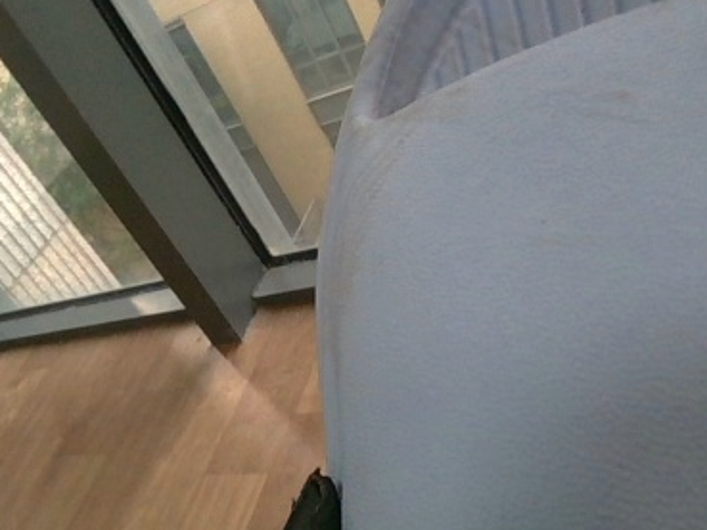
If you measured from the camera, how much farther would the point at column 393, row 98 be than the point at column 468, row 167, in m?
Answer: about 0.020m
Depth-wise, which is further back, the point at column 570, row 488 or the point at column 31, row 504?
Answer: the point at column 31, row 504
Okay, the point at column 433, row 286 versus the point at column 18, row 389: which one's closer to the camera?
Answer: the point at column 433, row 286
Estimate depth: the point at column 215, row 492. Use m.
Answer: about 1.017m
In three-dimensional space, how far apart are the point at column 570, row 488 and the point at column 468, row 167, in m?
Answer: about 0.034m
